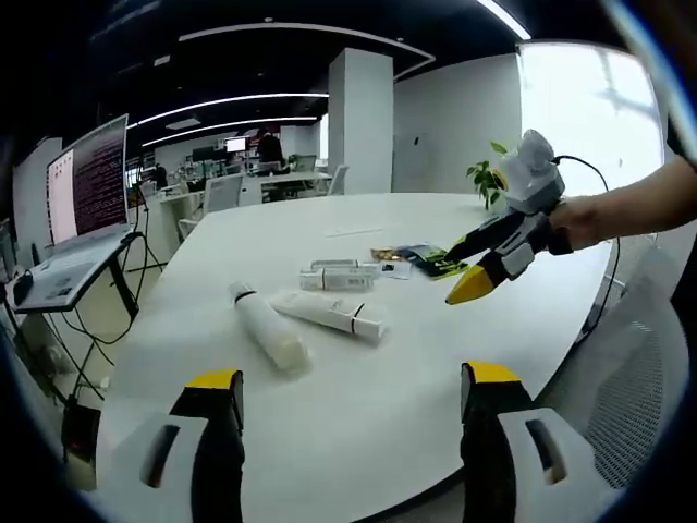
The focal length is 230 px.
If someone pokes the left side of the potted plant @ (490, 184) from the camera's perspective, does it slide farther or closer with respect to the white tube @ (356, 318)? Answer in JSON.
Answer:
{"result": "farther"}
Suppose you tipped the photo onto its side so its top edge faced right. Which of the white bottle @ (263, 321) or the potted plant would sit nearer the left edge? Answer in JSON.
Answer:
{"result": "the white bottle"}
If you set aside whichever of the white bottle @ (263, 321) and the potted plant is farther from the camera, is the potted plant what remains? Answer in JSON.
Answer:
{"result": "no"}
Making a collage where they overlap and the real depth order is kept, which of the white tube or the potted plant goes in front? Answer in JSON.
Answer:
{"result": "the white tube"}
If someone who confuses left with right were asked to point at the object on the right here, which would they point at, the potted plant or the white bottle @ (263, 321)? Answer in JSON.
Answer:
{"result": "the white bottle"}
